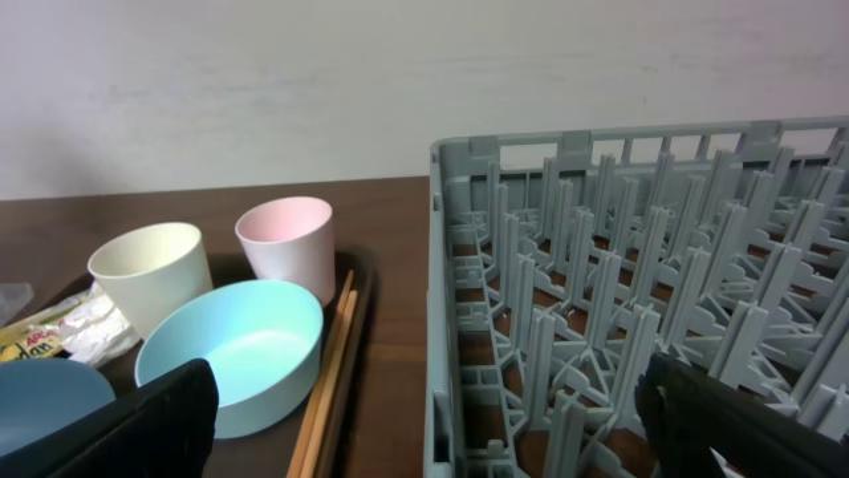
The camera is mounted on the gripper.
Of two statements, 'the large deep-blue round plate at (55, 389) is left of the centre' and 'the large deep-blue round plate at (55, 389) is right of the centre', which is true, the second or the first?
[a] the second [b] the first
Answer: b
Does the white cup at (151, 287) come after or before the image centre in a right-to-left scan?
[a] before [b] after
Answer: b
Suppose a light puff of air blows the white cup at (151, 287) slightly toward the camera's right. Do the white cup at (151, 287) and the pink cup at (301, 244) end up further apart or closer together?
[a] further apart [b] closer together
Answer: b
